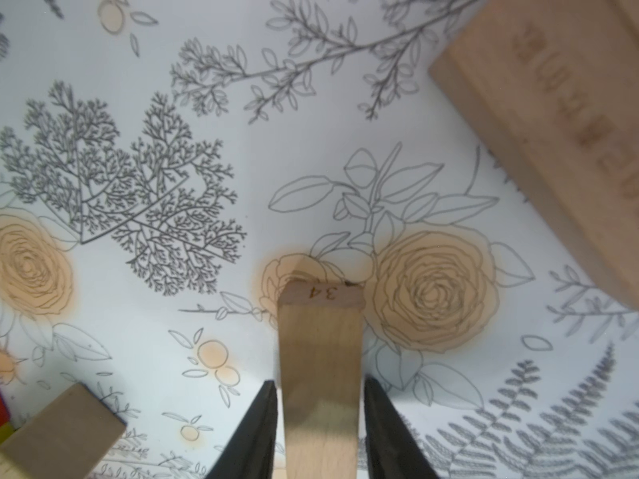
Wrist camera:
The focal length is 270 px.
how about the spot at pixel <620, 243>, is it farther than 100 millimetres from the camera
No
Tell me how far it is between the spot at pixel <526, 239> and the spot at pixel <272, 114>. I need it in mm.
The estimated distance from the spot at pixel <272, 114> to the spot at pixel <526, 239> is 79 millimetres.
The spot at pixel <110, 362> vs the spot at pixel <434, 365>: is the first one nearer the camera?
No
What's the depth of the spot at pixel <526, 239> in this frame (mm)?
The distance between the lens and the spot at pixel <526, 239> is 77 millimetres.
